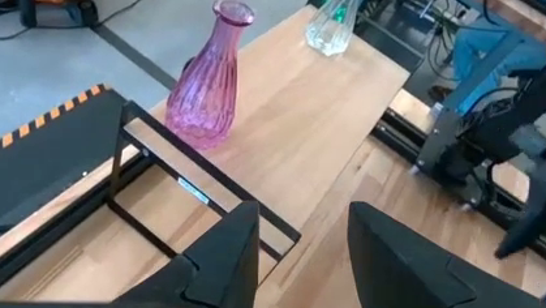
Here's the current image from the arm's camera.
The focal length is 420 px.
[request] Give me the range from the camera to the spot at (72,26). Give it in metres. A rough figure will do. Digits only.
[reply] 1.9
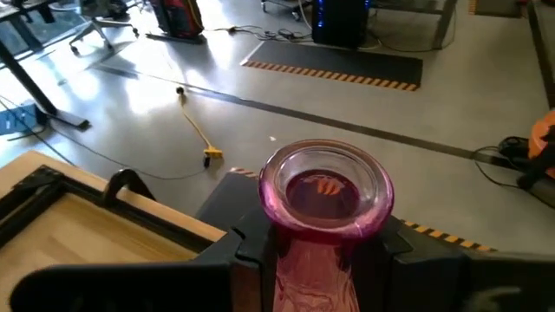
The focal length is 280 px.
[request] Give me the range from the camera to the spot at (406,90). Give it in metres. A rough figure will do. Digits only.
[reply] 2.1
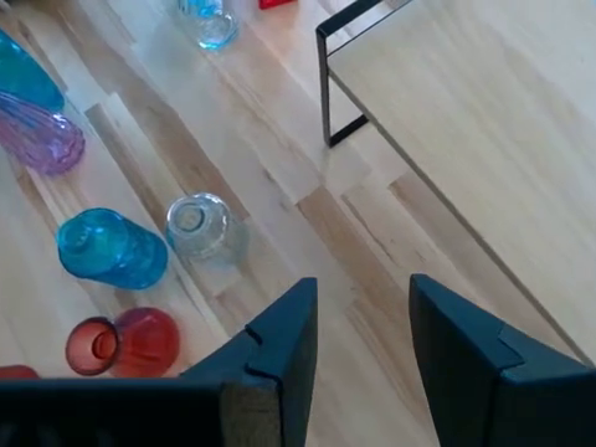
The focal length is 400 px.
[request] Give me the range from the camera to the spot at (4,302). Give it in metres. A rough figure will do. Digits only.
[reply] 0.4
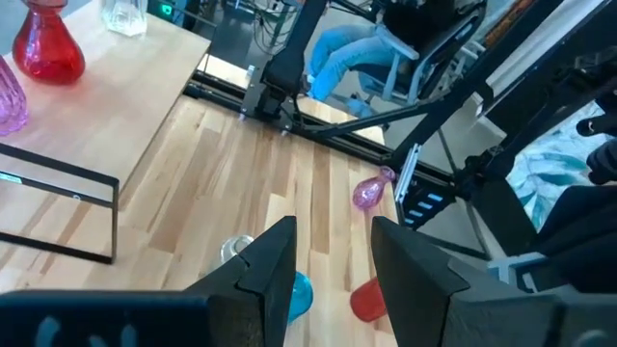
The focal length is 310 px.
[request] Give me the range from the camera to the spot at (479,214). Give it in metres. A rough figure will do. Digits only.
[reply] 2.5
